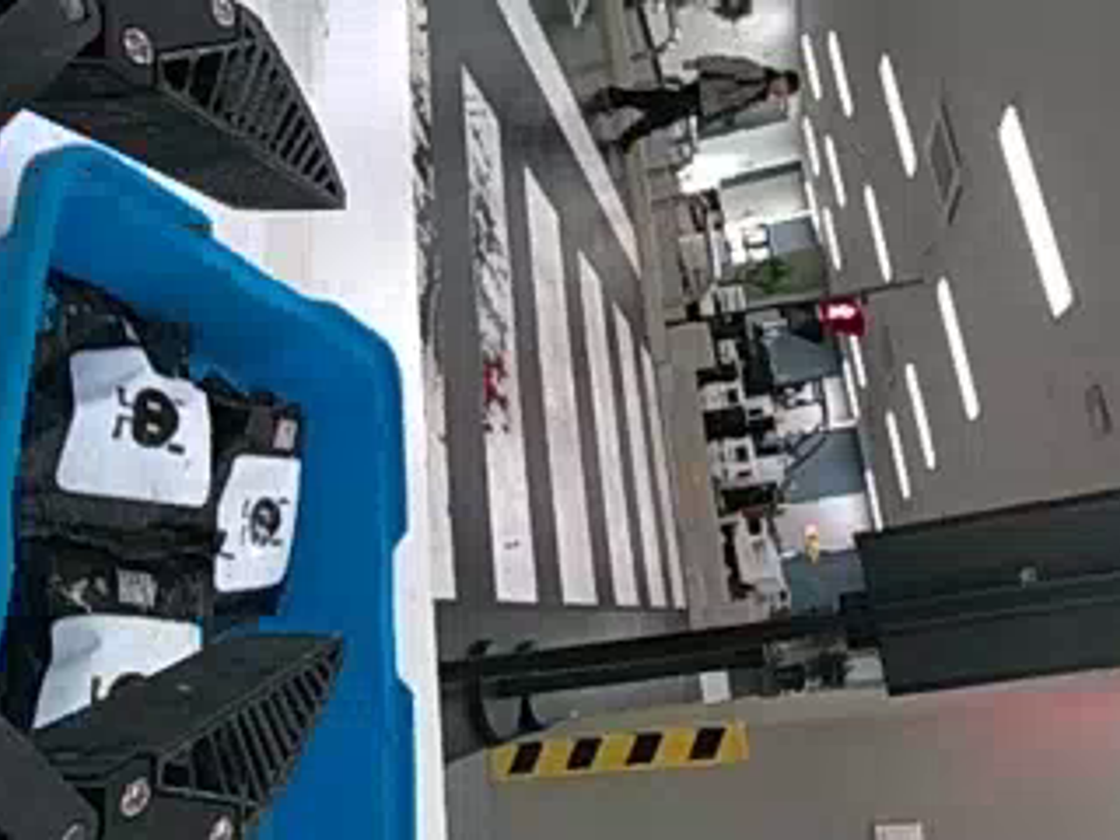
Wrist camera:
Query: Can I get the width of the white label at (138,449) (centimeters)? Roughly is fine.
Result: It's about 5 cm across.
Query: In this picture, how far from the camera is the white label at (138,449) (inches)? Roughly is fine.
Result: It's about 12 in away.
